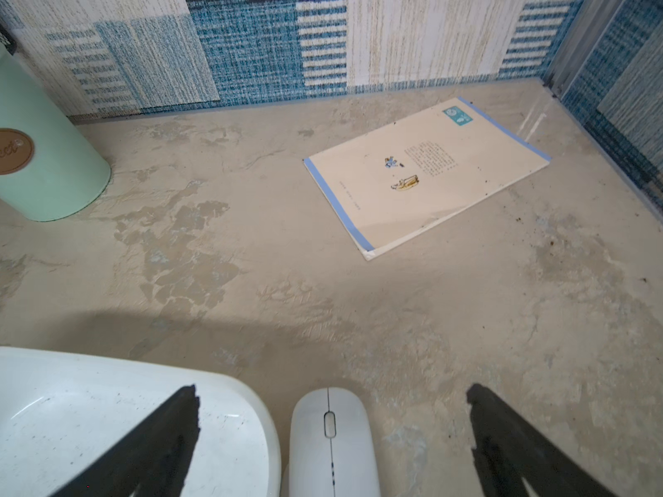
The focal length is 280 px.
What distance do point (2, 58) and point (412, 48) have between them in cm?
48.2

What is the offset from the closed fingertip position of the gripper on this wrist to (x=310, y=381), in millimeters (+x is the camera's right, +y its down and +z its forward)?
(-19, 54, 140)

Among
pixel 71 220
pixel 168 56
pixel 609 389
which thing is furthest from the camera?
pixel 168 56

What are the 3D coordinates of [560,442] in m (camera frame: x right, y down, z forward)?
(0.170, 0.134, 0.206)

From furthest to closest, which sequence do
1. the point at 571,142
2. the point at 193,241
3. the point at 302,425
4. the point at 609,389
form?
1. the point at 571,142
2. the point at 193,241
3. the point at 609,389
4. the point at 302,425

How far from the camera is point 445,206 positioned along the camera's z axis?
12.65 inches

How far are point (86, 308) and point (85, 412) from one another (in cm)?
9.4

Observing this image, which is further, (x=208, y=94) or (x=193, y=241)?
(x=208, y=94)

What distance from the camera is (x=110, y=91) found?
17.37 inches

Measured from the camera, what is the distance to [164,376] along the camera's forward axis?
0.590ft

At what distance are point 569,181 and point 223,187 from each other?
16.83 inches

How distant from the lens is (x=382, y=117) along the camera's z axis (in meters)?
0.418

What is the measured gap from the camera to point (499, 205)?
12.67 inches

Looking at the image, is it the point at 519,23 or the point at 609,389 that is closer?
the point at 609,389

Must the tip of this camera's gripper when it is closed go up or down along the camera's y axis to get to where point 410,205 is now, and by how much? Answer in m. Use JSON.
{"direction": "up", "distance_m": 0.097}

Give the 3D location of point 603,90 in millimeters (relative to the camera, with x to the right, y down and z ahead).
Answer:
(411, -223, 416)

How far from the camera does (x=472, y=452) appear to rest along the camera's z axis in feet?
0.674

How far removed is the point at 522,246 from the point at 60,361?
402 millimetres

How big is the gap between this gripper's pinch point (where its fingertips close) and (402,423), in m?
0.153

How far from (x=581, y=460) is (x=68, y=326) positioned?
445 mm

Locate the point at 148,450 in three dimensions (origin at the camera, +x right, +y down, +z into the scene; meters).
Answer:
(-0.047, 0.048, 0.072)

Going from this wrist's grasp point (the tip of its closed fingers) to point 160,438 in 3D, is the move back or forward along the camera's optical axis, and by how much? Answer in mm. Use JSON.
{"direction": "back", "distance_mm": 19}

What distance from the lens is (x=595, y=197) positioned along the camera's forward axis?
32.2 centimetres

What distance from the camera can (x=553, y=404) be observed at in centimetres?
21.9

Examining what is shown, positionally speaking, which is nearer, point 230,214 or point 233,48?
point 230,214

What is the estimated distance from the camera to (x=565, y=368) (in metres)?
0.231

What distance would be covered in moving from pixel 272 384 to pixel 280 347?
2.8cm
